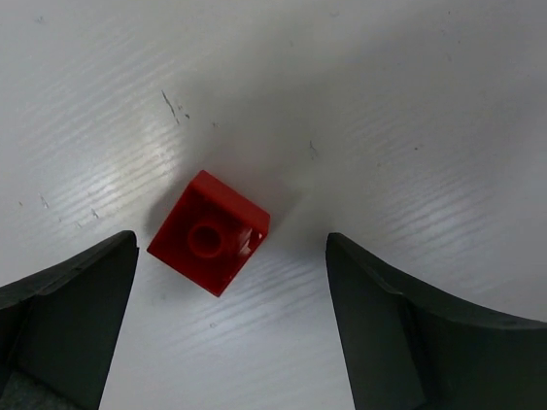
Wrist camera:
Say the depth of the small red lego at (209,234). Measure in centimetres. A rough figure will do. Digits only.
14
